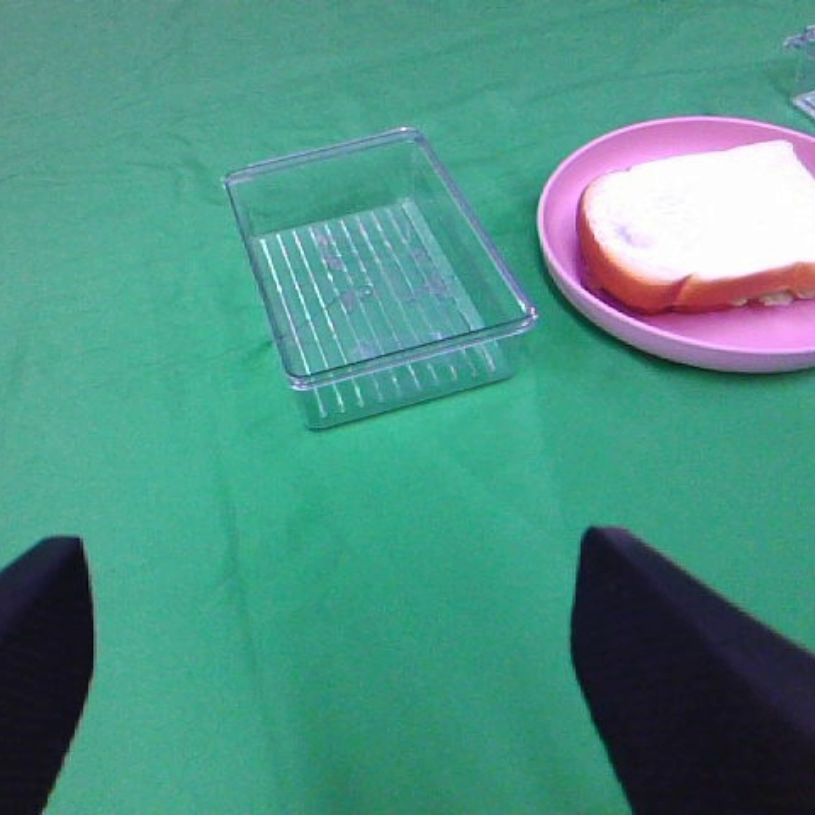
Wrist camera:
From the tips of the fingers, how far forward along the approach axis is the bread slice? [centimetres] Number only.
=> 36.2
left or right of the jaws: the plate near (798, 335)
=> right
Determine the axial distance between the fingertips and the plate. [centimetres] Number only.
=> 33.4
